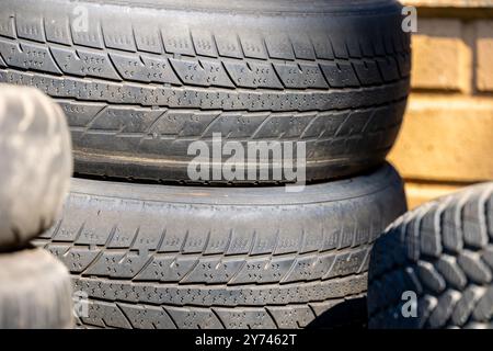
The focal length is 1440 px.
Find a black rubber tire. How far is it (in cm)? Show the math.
Location: (222, 251)
Edges: (35, 241), (403, 212)
Size in the image = √((403 - 35)² + (241 - 212)²) = 369 px
Real size ≈ 55.0 cm
Distance from the camera = focal length × real size / size in the image = 1440 × 55.0 / 369 = 214.6 cm
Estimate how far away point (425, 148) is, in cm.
293.9
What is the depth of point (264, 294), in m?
2.15
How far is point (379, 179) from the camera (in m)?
2.34
